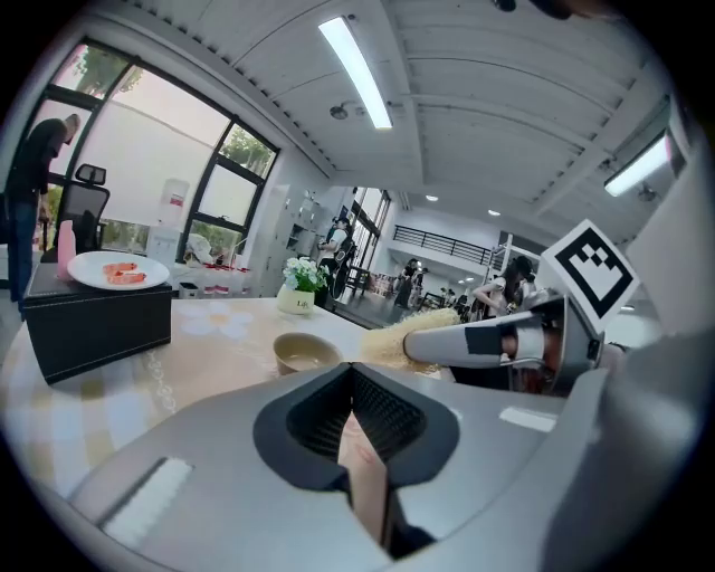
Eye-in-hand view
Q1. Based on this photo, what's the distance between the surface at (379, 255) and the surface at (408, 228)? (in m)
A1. 1.05 meters

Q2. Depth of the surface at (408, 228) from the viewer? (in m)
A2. 4.17 meters

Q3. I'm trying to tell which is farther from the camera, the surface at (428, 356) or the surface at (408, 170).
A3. the surface at (408, 170)

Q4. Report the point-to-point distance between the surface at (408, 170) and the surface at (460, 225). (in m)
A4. 2.16 meters

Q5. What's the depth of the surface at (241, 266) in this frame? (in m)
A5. 2.35 meters

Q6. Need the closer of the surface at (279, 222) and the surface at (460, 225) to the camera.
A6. the surface at (279, 222)

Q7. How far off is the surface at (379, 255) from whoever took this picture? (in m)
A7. 4.50 meters

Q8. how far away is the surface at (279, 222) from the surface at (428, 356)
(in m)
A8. 2.46 meters

